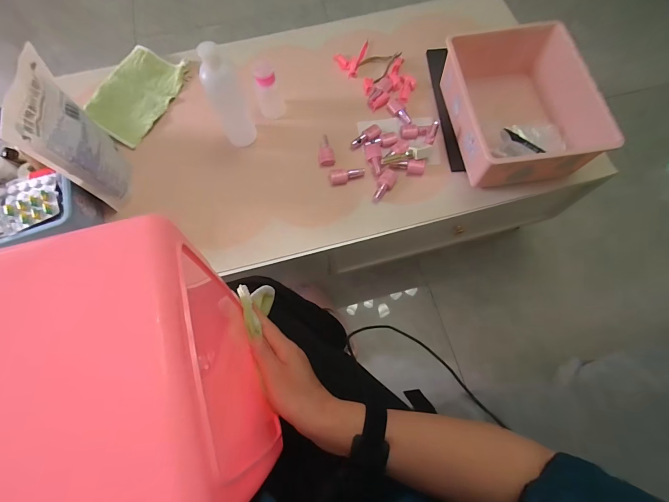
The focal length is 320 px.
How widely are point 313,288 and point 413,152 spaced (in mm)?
455

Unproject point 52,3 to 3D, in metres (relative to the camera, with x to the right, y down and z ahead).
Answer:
(-1.513, -1.328, 1.697)

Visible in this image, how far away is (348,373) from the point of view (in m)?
0.463

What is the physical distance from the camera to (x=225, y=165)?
0.690 m

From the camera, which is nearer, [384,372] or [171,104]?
[171,104]

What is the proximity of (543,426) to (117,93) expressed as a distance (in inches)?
40.99

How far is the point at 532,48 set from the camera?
0.678 m

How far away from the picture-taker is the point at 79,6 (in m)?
1.714

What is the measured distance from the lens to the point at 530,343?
862 mm

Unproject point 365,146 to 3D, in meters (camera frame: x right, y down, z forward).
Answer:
(0.066, -0.224, 0.679)

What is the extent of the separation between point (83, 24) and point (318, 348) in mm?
2351

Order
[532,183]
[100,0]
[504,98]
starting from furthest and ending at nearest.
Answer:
[100,0] → [504,98] → [532,183]

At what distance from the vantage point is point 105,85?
2.313 feet

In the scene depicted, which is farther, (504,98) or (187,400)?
(504,98)

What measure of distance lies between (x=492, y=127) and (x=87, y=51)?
71.40 inches

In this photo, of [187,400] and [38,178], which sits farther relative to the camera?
[38,178]

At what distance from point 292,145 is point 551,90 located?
56.8 cm

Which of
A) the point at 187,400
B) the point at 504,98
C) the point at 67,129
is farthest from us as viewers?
the point at 504,98

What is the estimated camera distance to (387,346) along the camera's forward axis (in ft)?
2.920

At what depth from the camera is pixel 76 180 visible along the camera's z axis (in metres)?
0.539

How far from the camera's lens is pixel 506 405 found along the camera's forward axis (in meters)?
0.498

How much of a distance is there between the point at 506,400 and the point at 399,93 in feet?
2.165

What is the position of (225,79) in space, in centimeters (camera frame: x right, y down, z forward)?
(-19.3, -30.2, 55.8)
